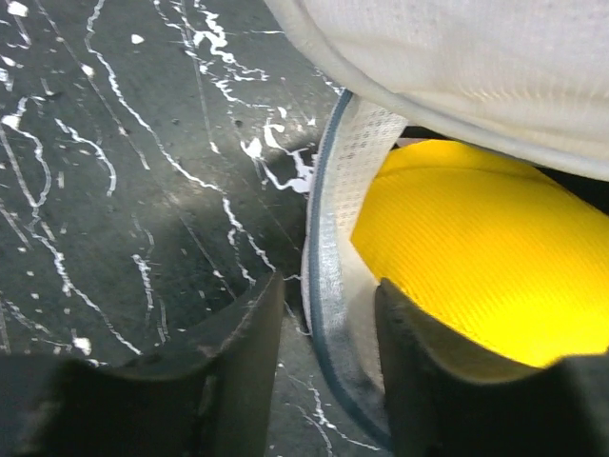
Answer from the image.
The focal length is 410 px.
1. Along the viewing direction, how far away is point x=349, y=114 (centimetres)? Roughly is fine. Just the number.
13
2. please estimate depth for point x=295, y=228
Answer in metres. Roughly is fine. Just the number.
0.22
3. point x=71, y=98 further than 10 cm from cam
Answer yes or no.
yes
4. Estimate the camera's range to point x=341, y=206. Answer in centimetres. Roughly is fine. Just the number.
13
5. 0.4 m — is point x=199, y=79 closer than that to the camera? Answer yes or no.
yes
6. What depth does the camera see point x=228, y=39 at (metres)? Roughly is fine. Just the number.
0.21
